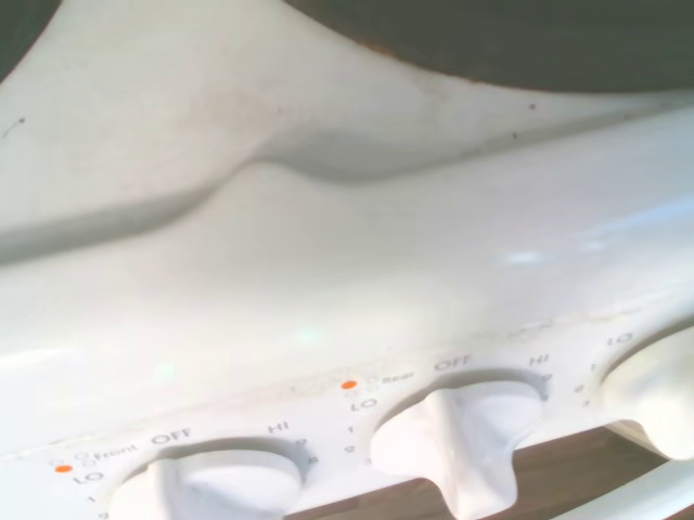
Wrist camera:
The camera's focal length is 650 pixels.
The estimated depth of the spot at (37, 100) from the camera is 14 cm.
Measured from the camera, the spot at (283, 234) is 13 cm away.
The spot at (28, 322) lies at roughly 12 cm from the camera.
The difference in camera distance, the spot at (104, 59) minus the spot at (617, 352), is -3 cm.
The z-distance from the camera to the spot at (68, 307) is 13 cm.
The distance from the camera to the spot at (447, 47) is 15 cm.
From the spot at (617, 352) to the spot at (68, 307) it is 14 cm.
